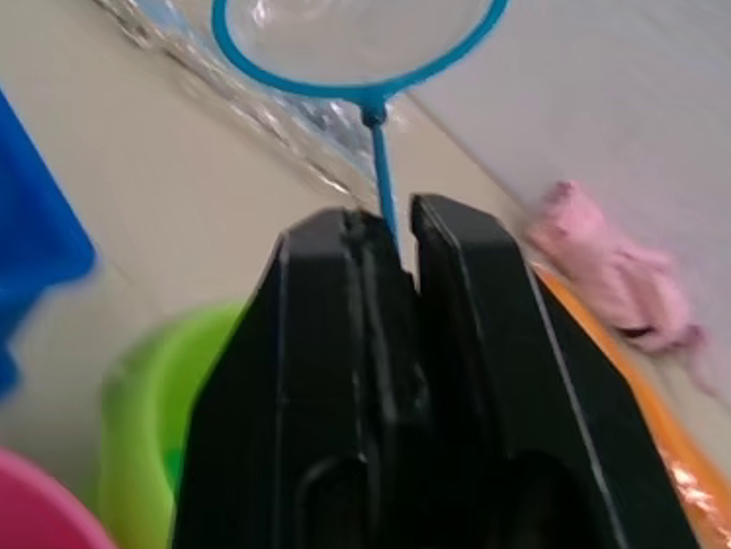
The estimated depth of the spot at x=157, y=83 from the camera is 0.440 meters.
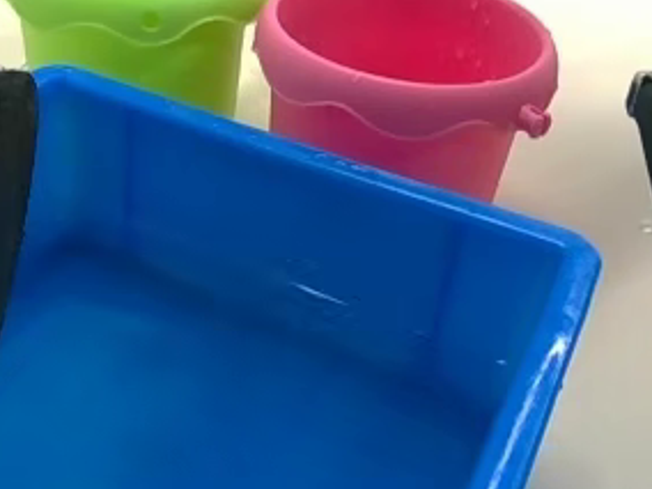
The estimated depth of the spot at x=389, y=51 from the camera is 0.381 meters.
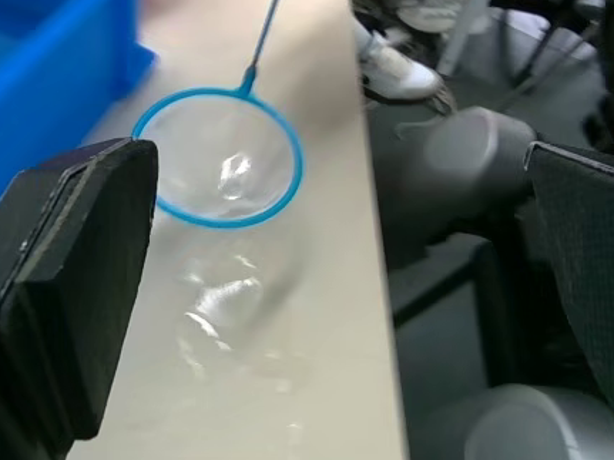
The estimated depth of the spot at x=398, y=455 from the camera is 0.221 meters.
